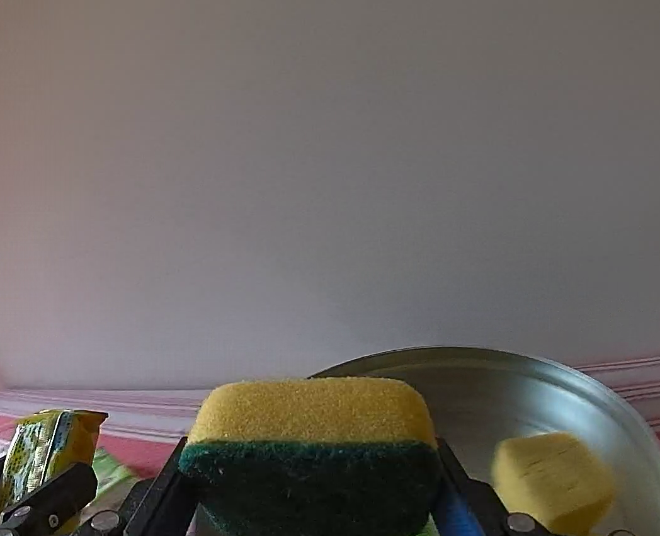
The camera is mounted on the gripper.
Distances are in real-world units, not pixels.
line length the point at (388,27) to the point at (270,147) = 0.151m
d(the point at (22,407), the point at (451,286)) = 0.610m
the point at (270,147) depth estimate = 0.337m
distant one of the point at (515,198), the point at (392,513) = the point at (515,198)
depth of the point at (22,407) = 0.427m
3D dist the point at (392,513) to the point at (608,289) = 0.347m
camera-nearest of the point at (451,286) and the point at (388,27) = the point at (388,27)
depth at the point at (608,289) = 0.313m
